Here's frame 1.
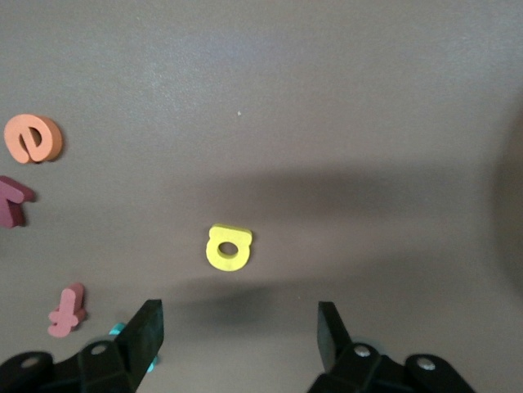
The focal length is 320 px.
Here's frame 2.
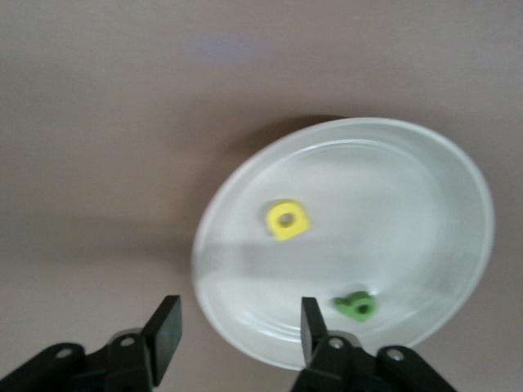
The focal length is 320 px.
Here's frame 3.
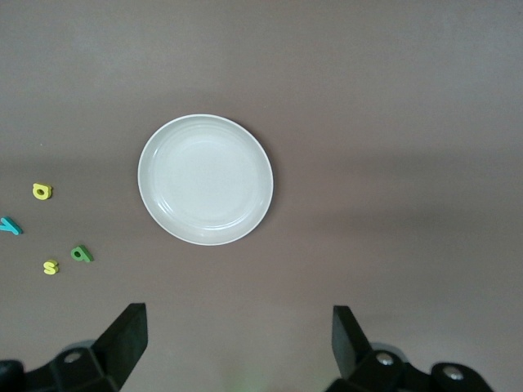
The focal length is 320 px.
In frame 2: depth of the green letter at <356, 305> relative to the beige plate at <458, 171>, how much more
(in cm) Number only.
5.2

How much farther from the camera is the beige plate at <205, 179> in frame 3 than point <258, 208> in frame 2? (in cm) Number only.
27.2

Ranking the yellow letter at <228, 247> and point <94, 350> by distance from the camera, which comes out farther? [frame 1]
yellow letter at <228, 247>

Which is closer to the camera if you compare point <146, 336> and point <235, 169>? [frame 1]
point <146, 336>

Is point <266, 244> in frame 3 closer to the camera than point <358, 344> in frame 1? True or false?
False.

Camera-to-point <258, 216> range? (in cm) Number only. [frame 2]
21.2

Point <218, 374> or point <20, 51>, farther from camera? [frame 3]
point <218, 374>

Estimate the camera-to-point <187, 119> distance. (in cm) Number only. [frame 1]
17.3

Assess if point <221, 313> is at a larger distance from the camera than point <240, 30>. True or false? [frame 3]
True.

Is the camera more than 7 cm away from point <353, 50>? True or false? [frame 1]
True.

